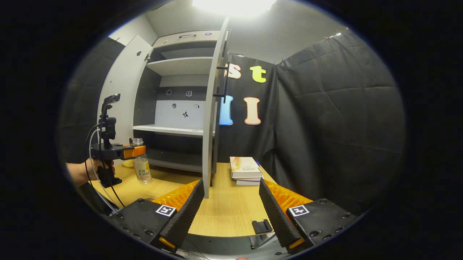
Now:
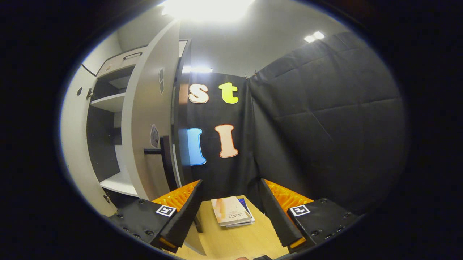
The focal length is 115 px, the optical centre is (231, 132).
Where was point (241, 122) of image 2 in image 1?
[266, 99]
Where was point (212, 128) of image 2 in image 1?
[241, 98]
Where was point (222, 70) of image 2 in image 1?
[253, 56]
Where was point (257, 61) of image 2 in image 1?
[284, 50]
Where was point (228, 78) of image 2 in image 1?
[258, 62]
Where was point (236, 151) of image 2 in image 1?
[259, 121]
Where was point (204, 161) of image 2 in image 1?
[231, 122]
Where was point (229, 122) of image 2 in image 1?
[256, 96]
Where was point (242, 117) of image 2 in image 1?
[268, 94]
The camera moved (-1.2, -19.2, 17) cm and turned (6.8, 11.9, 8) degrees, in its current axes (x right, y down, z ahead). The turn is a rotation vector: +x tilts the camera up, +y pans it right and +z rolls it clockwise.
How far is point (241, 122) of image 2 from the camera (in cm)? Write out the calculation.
Same point in image 1: (266, 99)
Lens distortion: too large to triangulate
Depth ≈ 105.8 cm
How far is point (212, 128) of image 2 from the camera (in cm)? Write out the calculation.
Same point in image 1: (241, 98)
Lens distortion: too large to triangulate
Depth ≈ 89.8 cm
